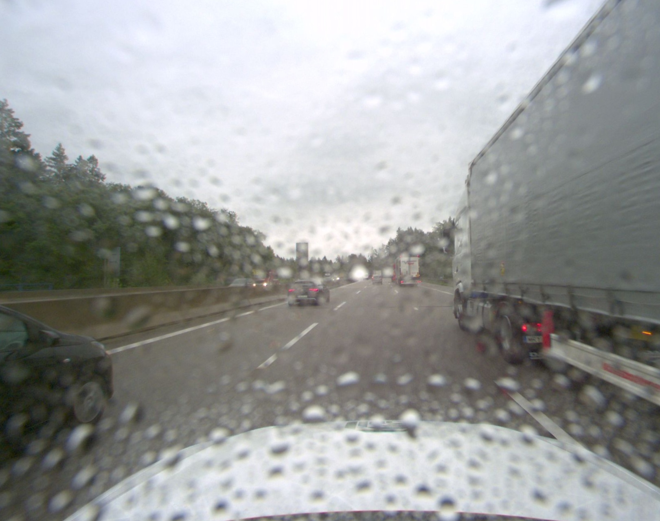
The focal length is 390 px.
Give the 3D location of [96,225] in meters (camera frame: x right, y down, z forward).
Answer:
(-41.90, -6.17, 77.77)

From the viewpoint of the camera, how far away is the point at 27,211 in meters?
66.3

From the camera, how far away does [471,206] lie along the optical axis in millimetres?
8953

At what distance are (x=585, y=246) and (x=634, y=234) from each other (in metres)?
0.73

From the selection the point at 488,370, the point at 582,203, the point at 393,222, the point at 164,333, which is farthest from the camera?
the point at 393,222

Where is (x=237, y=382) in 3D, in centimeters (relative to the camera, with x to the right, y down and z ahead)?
(-128, 174, 582)

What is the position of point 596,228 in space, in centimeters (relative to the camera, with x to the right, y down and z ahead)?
(260, -31, 357)

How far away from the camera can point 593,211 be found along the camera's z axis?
11.7 ft

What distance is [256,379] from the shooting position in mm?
5958

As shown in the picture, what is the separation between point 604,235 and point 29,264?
291ft

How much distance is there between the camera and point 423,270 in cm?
4930

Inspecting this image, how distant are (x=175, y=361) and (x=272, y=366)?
1.90m

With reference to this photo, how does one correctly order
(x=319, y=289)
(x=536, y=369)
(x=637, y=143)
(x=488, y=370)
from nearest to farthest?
(x=637, y=143)
(x=536, y=369)
(x=488, y=370)
(x=319, y=289)

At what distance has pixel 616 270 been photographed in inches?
128

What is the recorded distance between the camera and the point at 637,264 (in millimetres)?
2992

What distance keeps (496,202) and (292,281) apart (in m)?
13.1

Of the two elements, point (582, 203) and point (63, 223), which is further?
point (63, 223)

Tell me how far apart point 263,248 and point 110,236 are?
105 ft

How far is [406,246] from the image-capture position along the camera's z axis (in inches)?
1953

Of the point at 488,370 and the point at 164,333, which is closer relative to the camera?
the point at 488,370

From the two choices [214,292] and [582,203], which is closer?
[582,203]

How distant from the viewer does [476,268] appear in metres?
8.47

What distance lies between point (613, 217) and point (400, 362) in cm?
415
